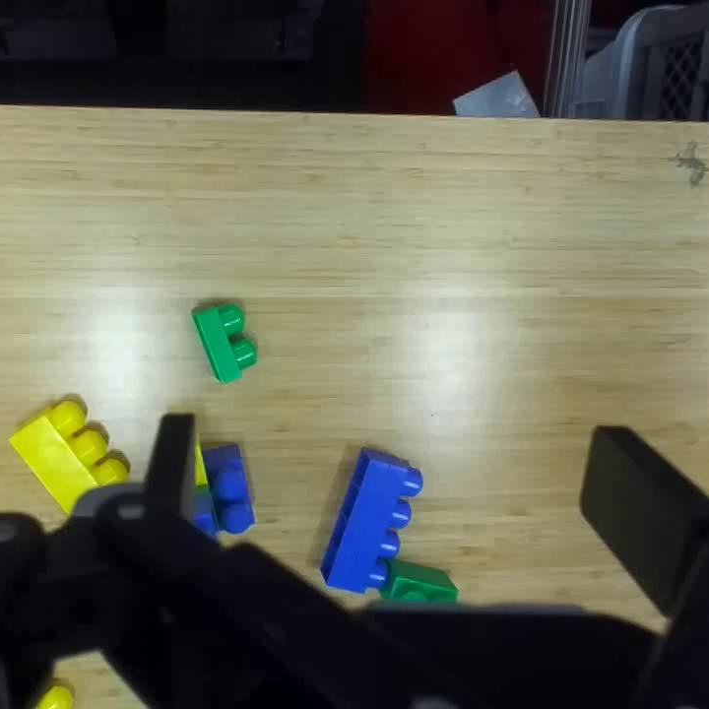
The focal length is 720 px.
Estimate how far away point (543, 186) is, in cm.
63.2
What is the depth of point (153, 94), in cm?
170.9
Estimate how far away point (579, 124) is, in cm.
62.4
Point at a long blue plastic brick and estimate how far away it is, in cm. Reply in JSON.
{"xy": [364, 543], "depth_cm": 65.5}
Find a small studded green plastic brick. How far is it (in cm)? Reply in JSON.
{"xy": [417, 582], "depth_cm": 65.7}
